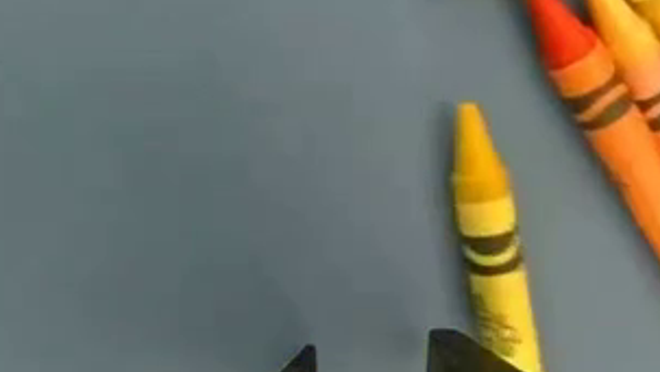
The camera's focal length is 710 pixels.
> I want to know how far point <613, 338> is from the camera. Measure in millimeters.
Around 126 millimetres
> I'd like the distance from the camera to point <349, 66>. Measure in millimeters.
Around 100 millimetres
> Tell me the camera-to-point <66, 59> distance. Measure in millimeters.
Around 87 millimetres
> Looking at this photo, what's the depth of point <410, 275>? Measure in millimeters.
Around 109 millimetres
